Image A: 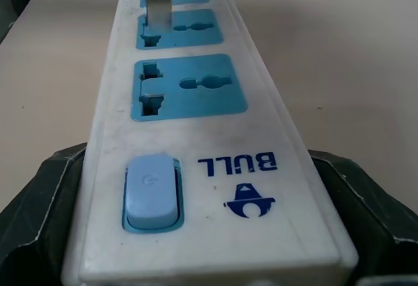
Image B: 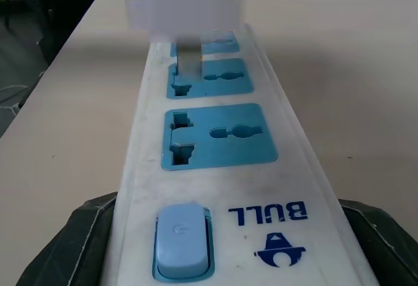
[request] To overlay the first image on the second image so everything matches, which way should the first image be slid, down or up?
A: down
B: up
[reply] A
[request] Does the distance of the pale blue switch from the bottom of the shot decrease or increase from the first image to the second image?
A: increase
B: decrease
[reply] B
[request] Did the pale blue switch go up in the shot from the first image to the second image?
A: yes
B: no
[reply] B
